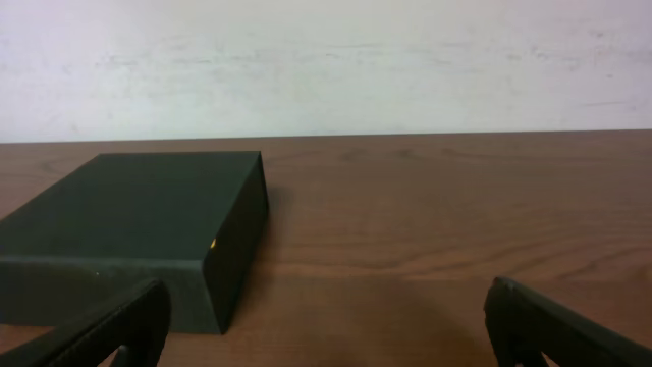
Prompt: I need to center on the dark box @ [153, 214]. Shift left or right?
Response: Left

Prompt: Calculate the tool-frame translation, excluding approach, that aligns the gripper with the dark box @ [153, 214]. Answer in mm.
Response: Left 148 mm, then down 73 mm

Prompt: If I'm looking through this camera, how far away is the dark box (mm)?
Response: 285 mm

